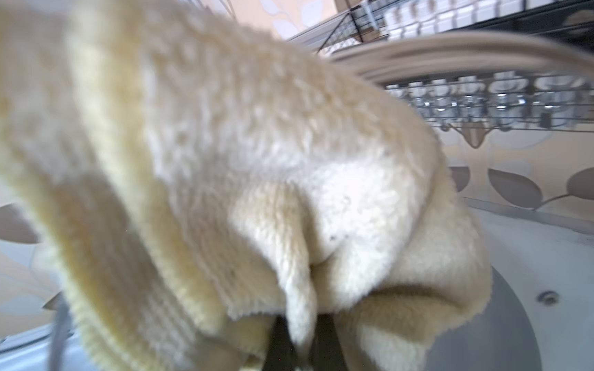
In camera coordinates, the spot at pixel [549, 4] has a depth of 0.145 m.
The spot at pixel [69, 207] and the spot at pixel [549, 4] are 0.256 m apart.
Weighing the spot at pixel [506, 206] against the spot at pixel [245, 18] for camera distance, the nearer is the spot at pixel [506, 206].
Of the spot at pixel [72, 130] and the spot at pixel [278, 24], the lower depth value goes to the spot at pixel [72, 130].
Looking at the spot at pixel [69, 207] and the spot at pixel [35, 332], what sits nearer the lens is the spot at pixel [69, 207].
